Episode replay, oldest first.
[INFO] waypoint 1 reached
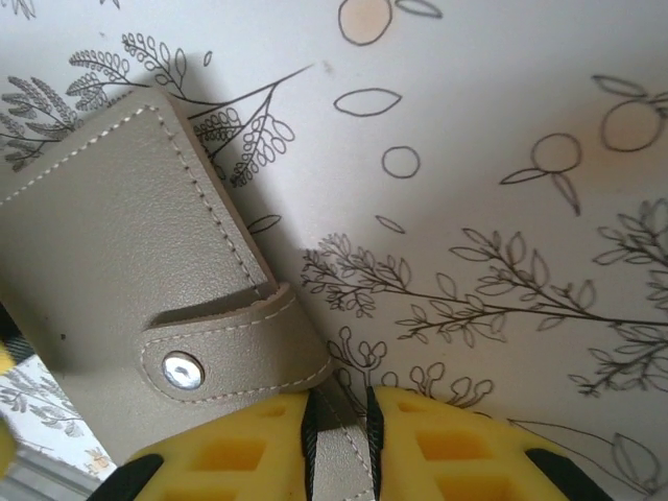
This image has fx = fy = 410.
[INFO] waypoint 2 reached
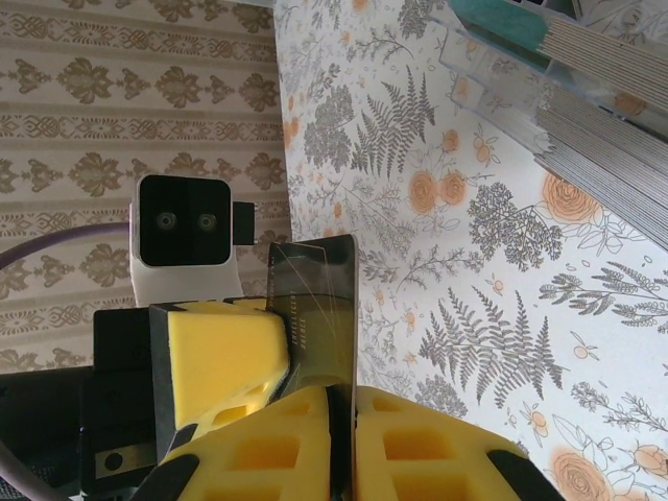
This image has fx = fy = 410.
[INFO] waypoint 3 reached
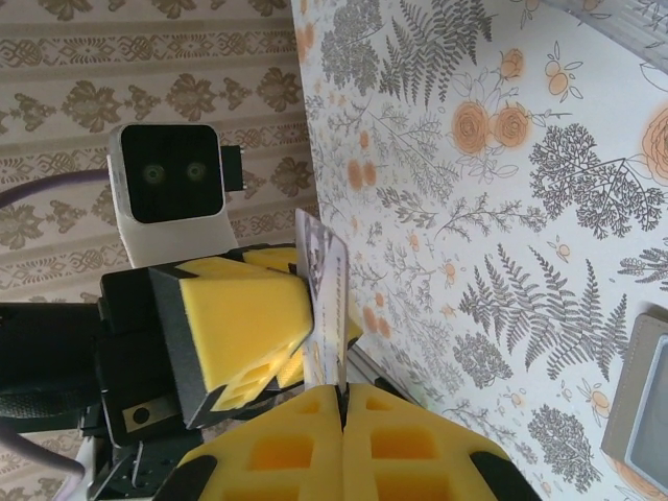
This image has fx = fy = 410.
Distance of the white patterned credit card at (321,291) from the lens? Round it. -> approximately 10 centimeters
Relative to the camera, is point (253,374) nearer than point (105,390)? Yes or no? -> yes
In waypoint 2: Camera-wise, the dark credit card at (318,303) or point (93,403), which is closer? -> the dark credit card at (318,303)
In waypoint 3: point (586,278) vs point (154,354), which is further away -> point (586,278)
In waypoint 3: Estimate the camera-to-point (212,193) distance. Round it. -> approximately 19 centimeters
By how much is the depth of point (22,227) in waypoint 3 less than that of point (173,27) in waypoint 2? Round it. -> 11 centimeters
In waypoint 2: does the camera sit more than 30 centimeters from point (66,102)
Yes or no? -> yes
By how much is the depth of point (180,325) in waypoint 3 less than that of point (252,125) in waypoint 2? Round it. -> 61 centimeters
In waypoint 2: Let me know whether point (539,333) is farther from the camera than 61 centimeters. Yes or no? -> no
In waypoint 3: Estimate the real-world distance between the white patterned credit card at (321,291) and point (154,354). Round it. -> approximately 9 centimeters
